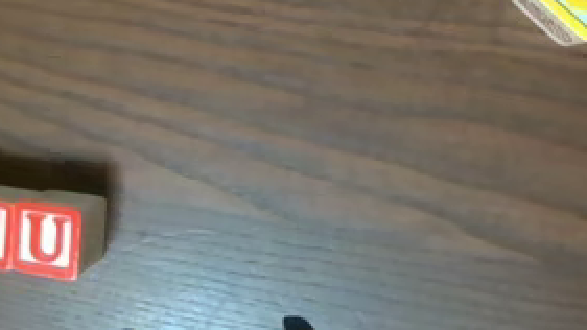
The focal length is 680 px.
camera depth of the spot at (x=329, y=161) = 288 millimetres.
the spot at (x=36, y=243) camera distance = 273 millimetres.
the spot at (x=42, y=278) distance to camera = 307 millimetres.
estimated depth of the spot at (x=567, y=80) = 276 millimetres.
